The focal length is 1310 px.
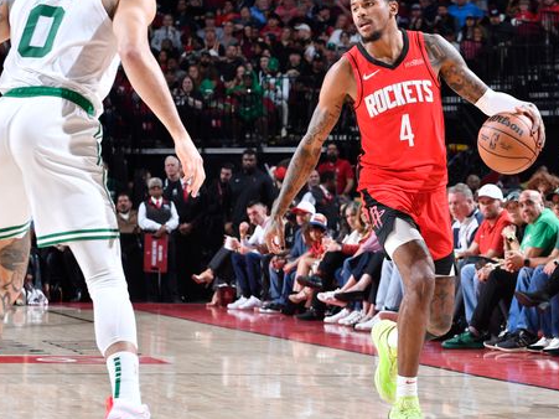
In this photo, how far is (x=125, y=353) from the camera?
4.21 metres

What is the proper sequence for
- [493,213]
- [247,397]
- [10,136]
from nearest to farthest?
[10,136] → [247,397] → [493,213]

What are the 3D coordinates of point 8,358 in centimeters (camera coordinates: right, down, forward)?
(-169, 93, 826)

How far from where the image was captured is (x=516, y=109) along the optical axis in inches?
221

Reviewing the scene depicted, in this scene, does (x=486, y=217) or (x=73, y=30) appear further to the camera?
(x=486, y=217)

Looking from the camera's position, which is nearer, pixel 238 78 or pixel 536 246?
pixel 536 246

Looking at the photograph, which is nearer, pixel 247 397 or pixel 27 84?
pixel 27 84

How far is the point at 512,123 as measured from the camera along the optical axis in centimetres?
562

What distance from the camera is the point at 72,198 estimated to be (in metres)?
4.24

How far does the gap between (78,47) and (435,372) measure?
13.7 ft

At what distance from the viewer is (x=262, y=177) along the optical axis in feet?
52.4

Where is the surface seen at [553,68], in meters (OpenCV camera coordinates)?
(3.74, -1.92, 17.66)

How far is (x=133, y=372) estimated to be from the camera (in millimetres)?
4192

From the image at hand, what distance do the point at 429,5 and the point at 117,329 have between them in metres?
15.9

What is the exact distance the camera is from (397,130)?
219 inches

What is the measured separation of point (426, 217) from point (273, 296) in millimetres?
8504

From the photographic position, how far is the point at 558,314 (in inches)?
363

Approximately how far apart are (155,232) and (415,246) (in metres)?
10.6

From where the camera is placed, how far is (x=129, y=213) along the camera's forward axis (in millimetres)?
16532

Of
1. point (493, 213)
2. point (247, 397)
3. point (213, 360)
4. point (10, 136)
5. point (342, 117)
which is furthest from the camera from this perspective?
point (342, 117)

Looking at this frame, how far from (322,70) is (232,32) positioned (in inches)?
95.8

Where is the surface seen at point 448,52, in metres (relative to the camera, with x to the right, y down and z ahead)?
(0.74, -0.69, 5.71)

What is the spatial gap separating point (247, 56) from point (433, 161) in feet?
45.9
